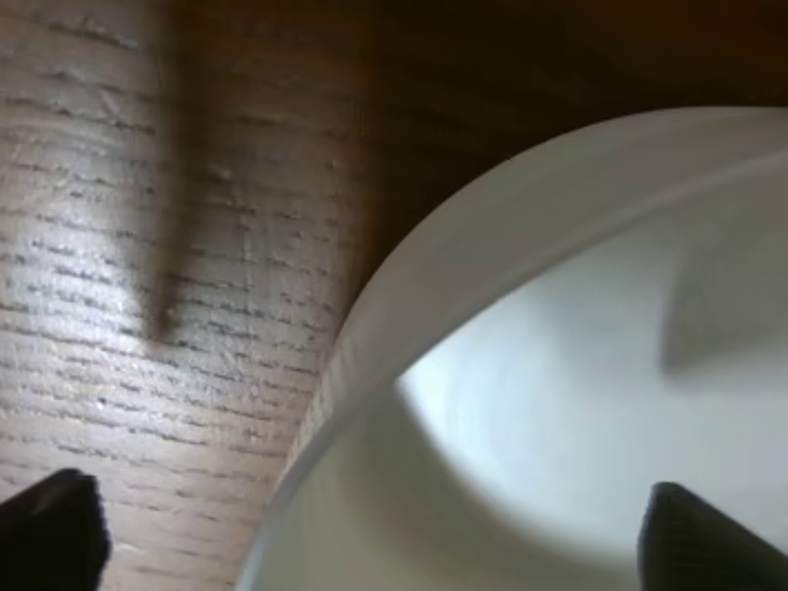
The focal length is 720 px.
Say whether I should move up or down, in my camera's view, to point at the white bowl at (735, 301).
(1) up (2) down

1

what's the side-to-side gap from the fingers to the white bowl
(1) right 2in (2) left 2in

1

Camera-to-white bowl range?
(1) 2in (2) 4in

2

